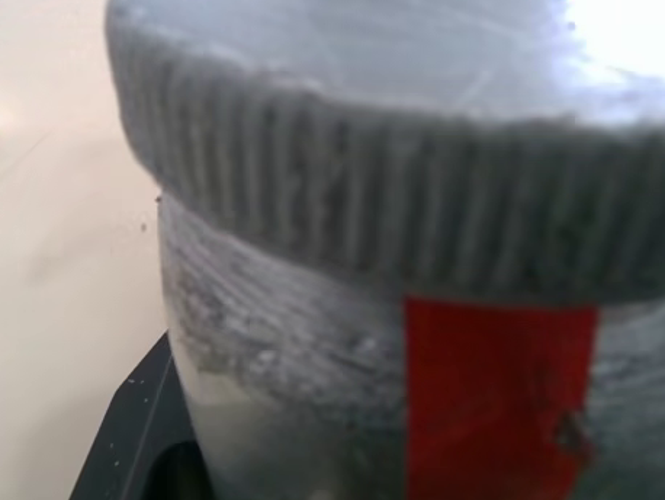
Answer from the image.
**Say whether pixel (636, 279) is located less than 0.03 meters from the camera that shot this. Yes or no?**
no

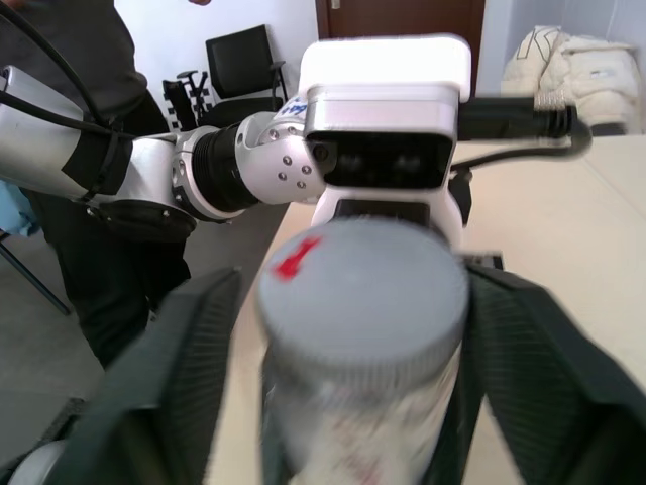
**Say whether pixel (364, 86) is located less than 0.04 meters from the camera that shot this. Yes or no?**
no

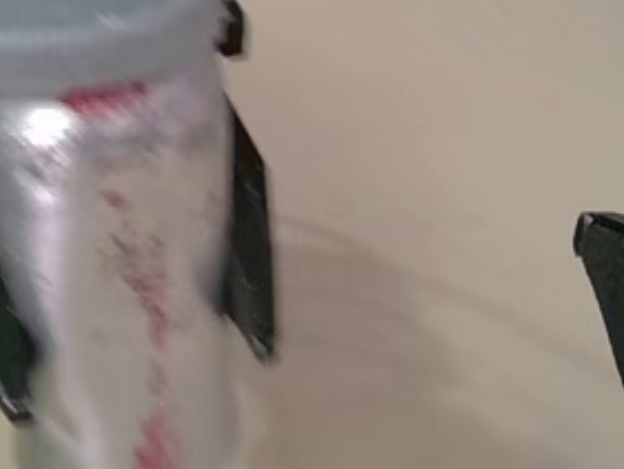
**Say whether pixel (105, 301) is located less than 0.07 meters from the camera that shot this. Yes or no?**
no

